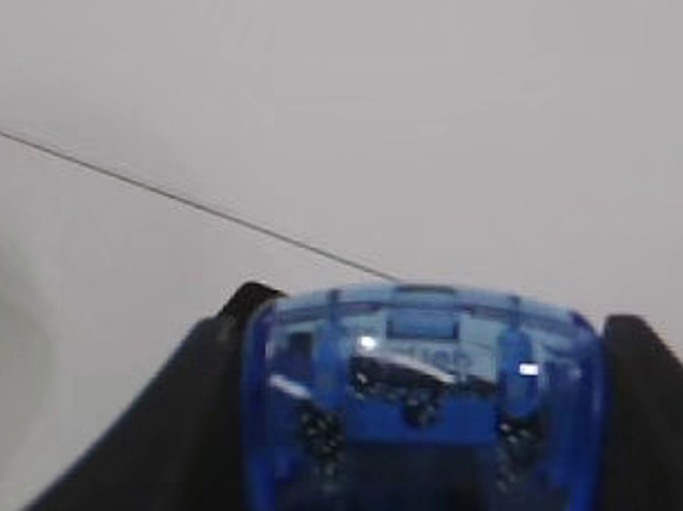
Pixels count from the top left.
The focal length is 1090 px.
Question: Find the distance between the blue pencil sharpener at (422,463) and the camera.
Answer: 10.7 centimetres

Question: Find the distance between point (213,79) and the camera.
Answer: 39.2 centimetres

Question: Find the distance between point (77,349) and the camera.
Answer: 30.5 centimetres

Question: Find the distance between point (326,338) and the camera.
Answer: 10.7 centimetres

